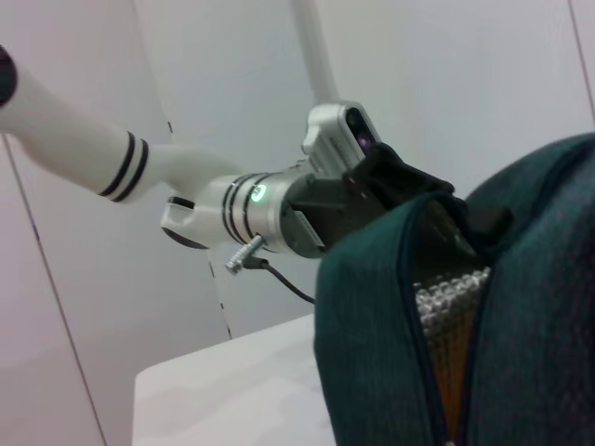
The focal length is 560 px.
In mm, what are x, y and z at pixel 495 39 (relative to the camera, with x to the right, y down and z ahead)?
(255, -248, 758)

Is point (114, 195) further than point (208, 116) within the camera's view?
No

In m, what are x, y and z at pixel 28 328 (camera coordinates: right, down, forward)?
(-0.702, 0.263, 1.450)

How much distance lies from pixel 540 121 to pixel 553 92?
44mm

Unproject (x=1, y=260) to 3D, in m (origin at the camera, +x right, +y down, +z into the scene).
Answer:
(-0.759, 0.089, 1.428)

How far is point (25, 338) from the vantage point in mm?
1450

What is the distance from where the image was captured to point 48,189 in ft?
4.721

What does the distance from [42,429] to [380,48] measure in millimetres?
1260

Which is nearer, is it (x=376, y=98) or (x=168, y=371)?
(x=168, y=371)

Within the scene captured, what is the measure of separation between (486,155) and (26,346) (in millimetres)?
1225

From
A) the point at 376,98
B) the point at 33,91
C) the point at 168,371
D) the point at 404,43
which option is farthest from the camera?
the point at 376,98

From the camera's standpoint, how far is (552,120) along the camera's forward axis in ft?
2.303

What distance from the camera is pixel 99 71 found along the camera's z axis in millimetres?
1429

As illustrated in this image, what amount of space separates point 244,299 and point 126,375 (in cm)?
36.8

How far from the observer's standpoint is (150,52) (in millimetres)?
1428

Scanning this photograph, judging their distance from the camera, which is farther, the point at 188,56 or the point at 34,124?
the point at 188,56

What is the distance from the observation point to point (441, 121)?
944mm

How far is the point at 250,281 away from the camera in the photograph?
5.035 feet

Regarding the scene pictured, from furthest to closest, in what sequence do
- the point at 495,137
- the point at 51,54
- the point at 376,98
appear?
the point at 51,54
the point at 376,98
the point at 495,137

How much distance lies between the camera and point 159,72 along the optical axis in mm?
1434

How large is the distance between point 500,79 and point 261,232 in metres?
0.518

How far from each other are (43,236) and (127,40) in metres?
0.542

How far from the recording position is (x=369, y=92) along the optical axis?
119.6 centimetres
